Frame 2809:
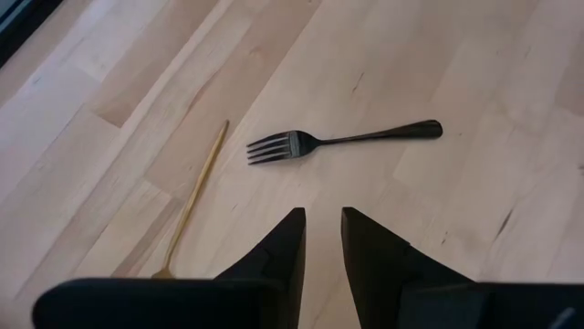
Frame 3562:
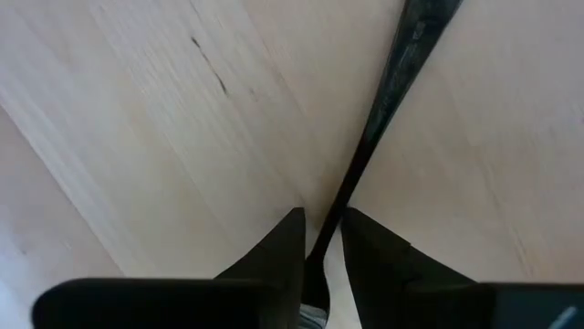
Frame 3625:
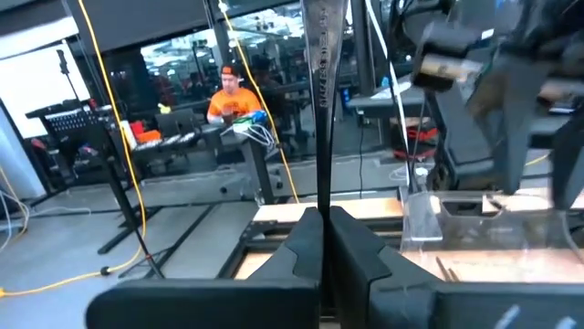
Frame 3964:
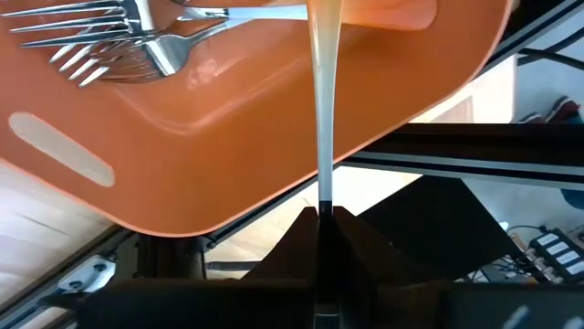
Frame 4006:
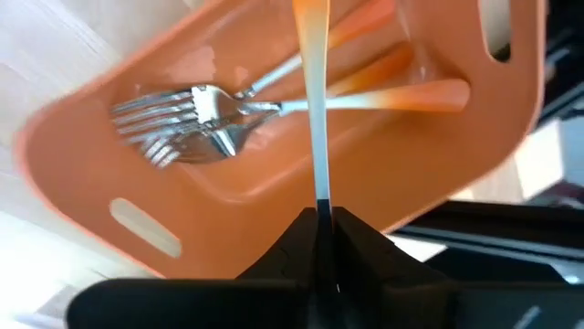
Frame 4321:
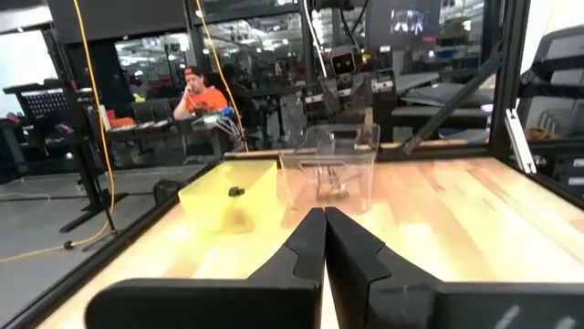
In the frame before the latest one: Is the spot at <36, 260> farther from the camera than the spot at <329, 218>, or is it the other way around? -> spot at <36, 260>
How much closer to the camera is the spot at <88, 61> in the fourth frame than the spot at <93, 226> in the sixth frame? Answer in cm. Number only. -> 235.2
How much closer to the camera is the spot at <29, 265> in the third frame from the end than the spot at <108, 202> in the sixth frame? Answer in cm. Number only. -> 254.9
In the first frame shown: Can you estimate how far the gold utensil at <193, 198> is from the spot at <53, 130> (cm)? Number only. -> 15.6
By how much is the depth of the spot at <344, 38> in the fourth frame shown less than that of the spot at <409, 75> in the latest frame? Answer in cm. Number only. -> 126.1
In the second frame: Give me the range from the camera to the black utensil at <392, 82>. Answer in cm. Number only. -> 8.6
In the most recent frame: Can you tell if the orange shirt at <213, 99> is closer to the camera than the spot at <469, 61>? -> Yes
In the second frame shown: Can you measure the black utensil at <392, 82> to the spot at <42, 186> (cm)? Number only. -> 12.2
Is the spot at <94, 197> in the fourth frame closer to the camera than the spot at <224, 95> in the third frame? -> Yes
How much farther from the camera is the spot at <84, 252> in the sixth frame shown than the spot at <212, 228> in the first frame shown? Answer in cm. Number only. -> 186.2
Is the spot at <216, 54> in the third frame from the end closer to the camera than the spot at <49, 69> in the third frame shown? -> Yes
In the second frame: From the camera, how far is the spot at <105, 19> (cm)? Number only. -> 8.8
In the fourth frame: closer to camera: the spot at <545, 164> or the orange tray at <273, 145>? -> spot at <545, 164>
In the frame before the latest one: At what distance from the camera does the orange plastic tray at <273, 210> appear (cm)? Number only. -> 21.6
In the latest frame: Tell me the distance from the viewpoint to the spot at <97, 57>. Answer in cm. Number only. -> 345.6
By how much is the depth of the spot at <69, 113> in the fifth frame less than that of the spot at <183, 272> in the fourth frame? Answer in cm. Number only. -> 9.2
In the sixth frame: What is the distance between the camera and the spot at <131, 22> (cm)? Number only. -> 330.1
